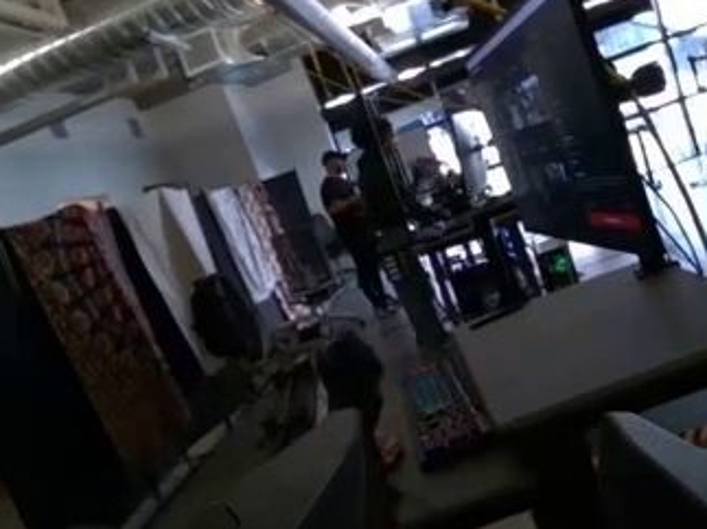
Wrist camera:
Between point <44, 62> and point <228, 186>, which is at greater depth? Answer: Point <228, 186>
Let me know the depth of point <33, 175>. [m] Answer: 5.29 m
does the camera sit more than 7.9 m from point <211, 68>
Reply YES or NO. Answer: NO
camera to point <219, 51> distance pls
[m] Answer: 5.24 m
